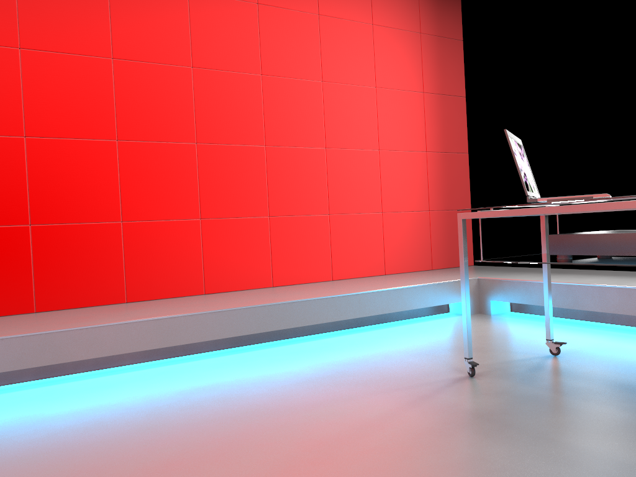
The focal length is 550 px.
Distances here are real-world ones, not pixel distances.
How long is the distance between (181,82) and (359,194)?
1556 mm

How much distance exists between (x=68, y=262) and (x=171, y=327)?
0.94 meters

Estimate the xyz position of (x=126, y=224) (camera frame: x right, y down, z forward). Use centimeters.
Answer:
(-118, -9, 339)

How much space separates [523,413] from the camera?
1.81m

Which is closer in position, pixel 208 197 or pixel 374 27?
pixel 208 197

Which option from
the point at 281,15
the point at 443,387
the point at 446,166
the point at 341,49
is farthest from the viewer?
the point at 446,166

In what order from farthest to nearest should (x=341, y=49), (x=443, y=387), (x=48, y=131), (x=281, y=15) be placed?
(x=341, y=49) → (x=281, y=15) → (x=48, y=131) → (x=443, y=387)

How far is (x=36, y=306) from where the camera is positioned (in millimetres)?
3136

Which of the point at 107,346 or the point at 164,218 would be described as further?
the point at 164,218

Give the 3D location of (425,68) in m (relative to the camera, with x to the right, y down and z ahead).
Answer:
(0.91, -1.44, 4.66)

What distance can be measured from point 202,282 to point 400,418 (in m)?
2.12

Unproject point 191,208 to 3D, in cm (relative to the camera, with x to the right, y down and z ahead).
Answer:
(-83, -20, 361)

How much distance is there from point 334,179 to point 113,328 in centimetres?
212

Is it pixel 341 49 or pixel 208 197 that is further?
pixel 341 49

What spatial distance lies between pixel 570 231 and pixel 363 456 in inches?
124

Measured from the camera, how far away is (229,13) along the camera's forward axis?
3762 mm

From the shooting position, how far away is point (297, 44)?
159 inches

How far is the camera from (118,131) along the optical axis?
3.38 metres

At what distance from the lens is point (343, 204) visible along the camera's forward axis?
4.21 m

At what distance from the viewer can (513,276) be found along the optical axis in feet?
12.4

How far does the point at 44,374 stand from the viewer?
261cm

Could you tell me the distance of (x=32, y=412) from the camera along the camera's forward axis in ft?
6.86

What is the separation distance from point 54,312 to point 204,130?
1.46 metres
